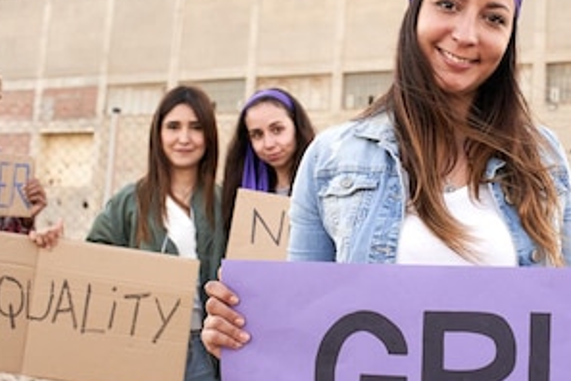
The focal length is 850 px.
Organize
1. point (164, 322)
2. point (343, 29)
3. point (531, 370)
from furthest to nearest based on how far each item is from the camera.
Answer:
point (343, 29) > point (164, 322) > point (531, 370)

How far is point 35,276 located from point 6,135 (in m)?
37.8

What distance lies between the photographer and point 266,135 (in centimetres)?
360

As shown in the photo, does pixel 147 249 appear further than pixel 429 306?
Yes

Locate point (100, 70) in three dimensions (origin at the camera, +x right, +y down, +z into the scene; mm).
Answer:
(-7570, -5020, 36610)

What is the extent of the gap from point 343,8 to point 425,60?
30.0 meters

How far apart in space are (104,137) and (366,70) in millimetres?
11322

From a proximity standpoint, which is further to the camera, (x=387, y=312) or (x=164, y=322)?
(x=164, y=322)

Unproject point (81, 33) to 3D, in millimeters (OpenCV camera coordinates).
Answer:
(-8580, -6707, 37600)

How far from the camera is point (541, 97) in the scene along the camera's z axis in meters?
27.1

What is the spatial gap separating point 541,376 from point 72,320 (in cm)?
198

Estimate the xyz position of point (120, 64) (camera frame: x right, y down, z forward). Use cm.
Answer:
(-672, -521, 3617)

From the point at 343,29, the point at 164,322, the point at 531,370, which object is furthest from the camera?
the point at 343,29

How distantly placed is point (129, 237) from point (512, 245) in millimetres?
1943

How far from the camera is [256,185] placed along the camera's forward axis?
12.1 feet

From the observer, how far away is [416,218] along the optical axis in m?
1.77

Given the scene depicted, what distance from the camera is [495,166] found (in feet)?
5.89

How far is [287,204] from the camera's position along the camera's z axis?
3384 mm

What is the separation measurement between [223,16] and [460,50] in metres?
33.0

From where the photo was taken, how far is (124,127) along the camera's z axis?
3357 cm

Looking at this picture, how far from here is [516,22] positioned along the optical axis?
1811 mm

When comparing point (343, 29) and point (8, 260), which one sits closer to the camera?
point (8, 260)

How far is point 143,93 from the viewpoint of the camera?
35793 millimetres
